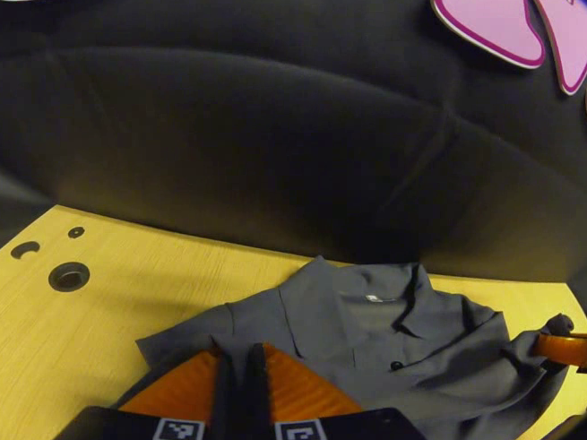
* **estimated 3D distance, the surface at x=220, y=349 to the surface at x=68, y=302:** 0.226 meters
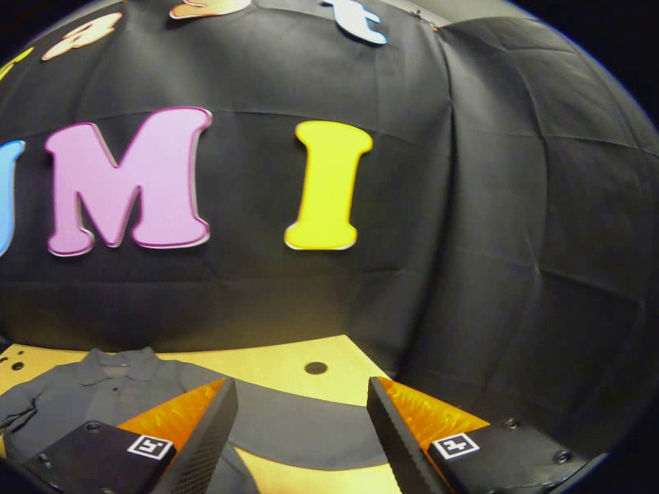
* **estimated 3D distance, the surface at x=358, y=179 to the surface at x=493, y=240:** 0.405 meters
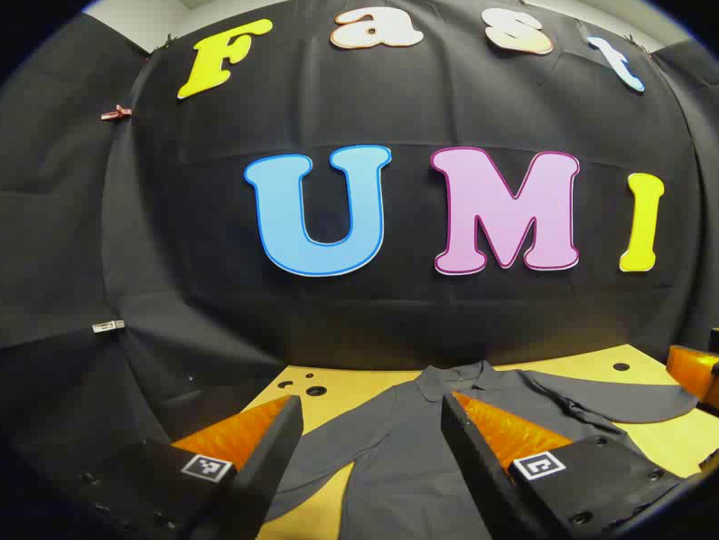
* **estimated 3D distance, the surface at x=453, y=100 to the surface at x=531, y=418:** 0.760 meters
